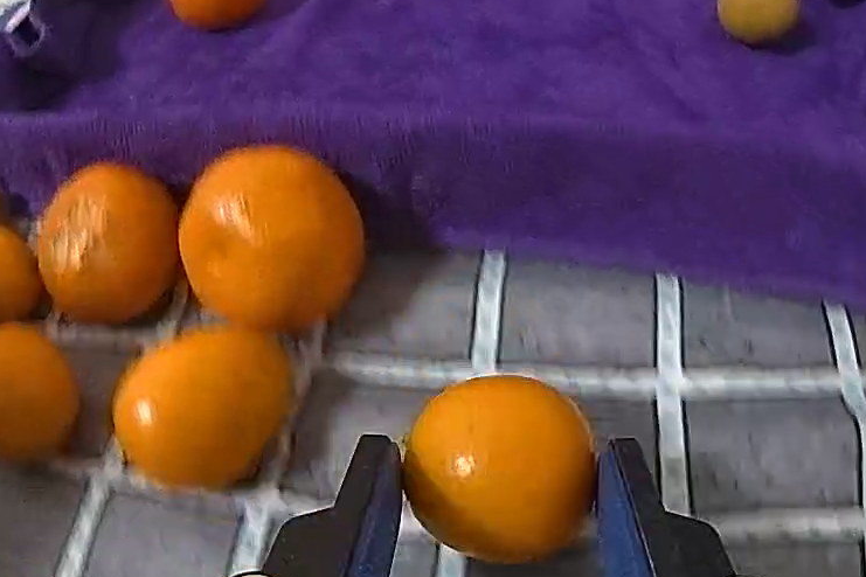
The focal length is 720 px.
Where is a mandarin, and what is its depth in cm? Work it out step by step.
Position in the image: (500, 468)
Edge pixels: (403, 469), (596, 469)
Apparent size = 596 - 403 = 193 px
Actual size ≈ 3.0 cm
Depth = focal length × actual size / apparent size = 720 × 3.0 / 193 = 11.2 cm
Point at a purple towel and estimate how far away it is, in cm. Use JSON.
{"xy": [485, 63], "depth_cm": 22.8}
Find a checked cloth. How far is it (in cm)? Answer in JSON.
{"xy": [719, 415], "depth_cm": 14.6}
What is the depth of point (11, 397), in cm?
13.7
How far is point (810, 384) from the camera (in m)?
0.148
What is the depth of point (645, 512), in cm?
9.3
